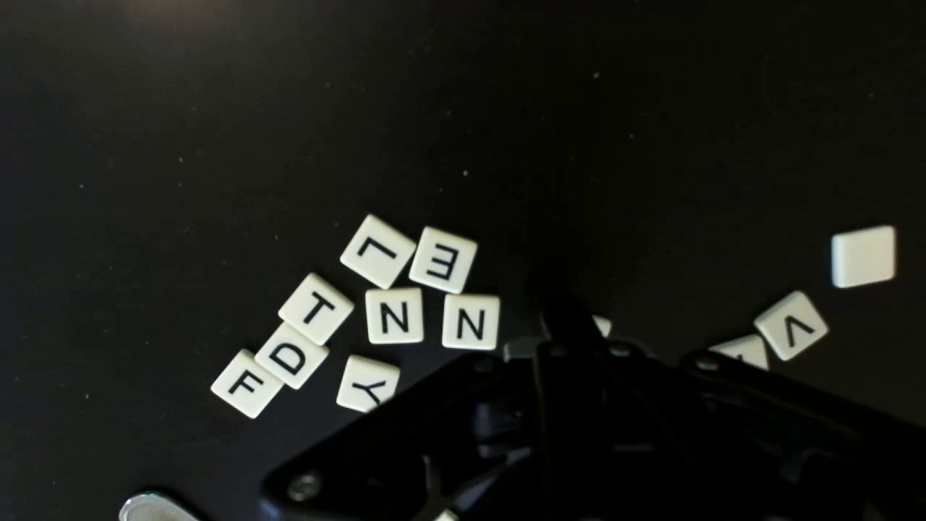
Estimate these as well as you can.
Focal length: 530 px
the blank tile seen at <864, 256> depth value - 17.7 cm
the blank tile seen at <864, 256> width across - 2.1 cm
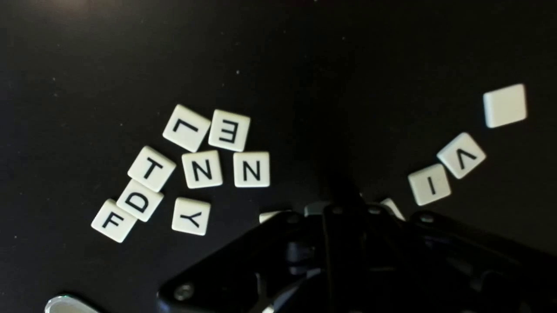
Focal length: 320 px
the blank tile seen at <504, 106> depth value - 16.2 cm
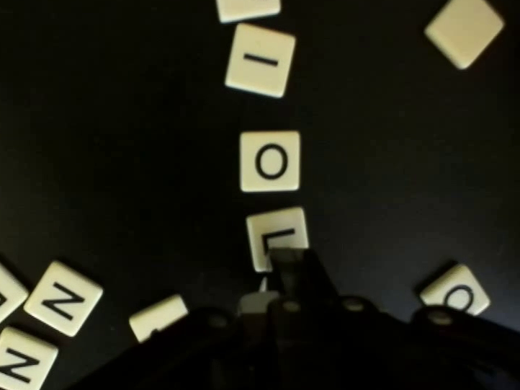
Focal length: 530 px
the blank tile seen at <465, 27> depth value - 16.6 cm
